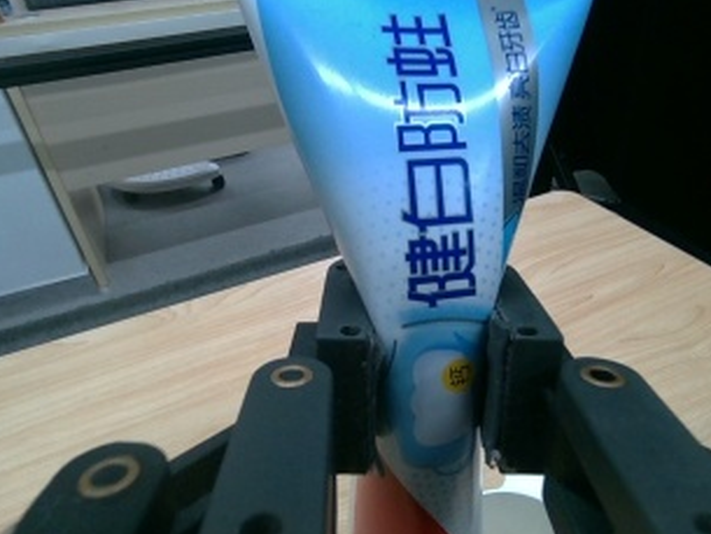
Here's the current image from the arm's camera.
Prompt: How far away does the spot at pixel (621, 395) sit from the point where this was shot?
Response: 66 mm.

Prompt: Say the depth of the tube at (432, 176).
Response: 79 mm.

Prompt: Estimate depth: the spot at pixel (553, 432).
Response: 76 mm.

Prompt: Tell which is farther away: the spot at pixel (248, 250) or the spot at pixel (521, 458).
Response: The spot at pixel (248, 250).

Prompt: Does the spot at pixel (52, 327) lie farther from the camera than the spot at pixel (651, 40)? (yes/no)
Response: Yes.

Prompt: I want to know how far the spot at pixel (113, 143) is from the camera.
Response: 1365 mm.

